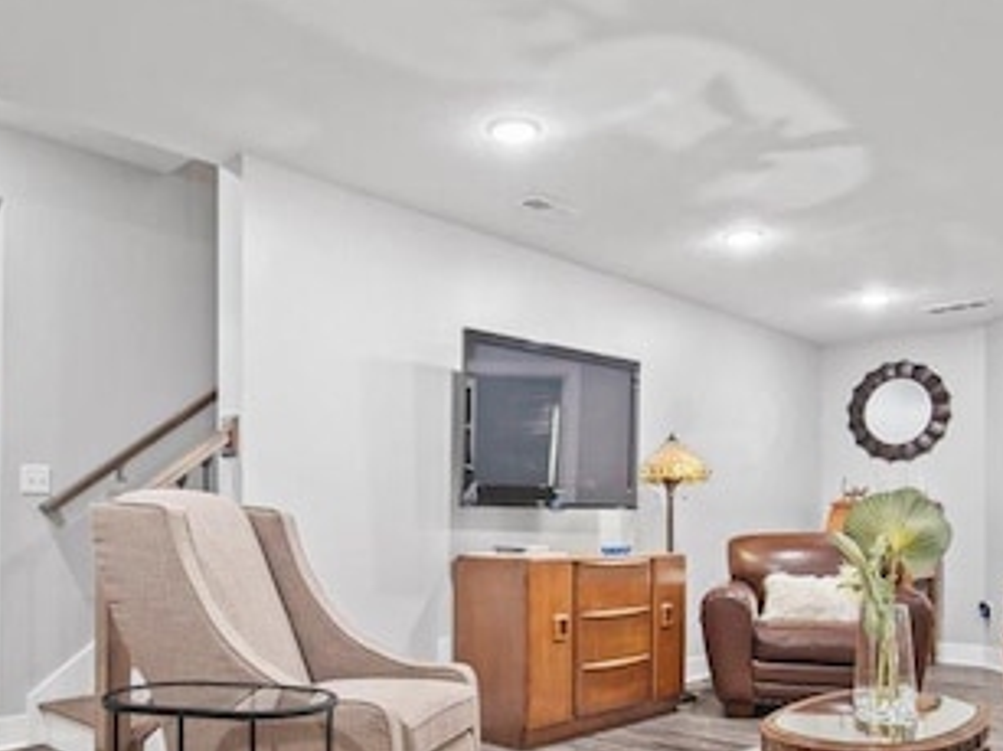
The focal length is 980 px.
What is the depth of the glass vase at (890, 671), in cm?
252.0
